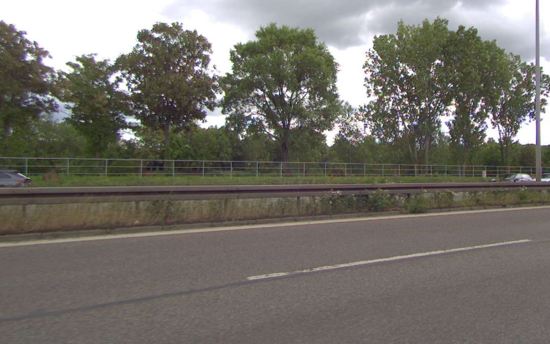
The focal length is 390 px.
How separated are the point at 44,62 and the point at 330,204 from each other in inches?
1009

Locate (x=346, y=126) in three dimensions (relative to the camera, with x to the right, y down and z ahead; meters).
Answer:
(7.91, -4.80, 41.92)

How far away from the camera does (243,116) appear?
36.0 m

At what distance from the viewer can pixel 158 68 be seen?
29848mm

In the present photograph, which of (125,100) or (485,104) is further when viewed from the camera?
(485,104)

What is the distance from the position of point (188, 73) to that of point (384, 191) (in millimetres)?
22296

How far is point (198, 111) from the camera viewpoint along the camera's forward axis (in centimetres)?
3008

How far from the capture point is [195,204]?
8.89 meters

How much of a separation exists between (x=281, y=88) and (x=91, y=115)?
15415 millimetres

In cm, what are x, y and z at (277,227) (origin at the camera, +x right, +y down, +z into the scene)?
(7, 109, 806)

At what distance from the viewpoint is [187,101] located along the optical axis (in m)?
29.1

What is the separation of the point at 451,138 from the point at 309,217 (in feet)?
134

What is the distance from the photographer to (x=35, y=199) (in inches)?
303

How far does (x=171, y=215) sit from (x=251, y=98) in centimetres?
3017

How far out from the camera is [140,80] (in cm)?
2860

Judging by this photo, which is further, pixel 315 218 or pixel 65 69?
pixel 65 69

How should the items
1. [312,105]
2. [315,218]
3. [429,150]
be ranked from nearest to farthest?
[315,218], [312,105], [429,150]

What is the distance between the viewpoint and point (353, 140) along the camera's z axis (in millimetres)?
43116

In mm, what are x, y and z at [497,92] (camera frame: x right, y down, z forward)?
(26142, -9014, 42968)

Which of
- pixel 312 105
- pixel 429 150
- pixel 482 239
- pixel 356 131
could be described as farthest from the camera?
pixel 429 150

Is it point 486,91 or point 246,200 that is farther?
point 486,91

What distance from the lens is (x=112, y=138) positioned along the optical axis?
30901 millimetres

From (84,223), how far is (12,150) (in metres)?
24.5
